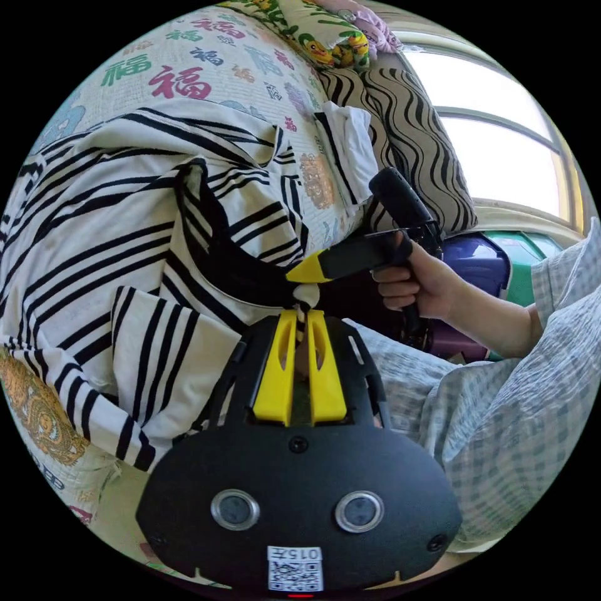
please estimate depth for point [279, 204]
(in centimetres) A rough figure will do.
In this image, the depth of point [279, 204] is roughly 19 centimetres.
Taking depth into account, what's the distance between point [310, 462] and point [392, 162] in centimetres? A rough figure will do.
The distance separating point [310, 462] and point [392, 162] is roughly 112 centimetres.
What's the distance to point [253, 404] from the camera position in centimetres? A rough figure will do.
The range from the camera to point [253, 404] is 6 centimetres.
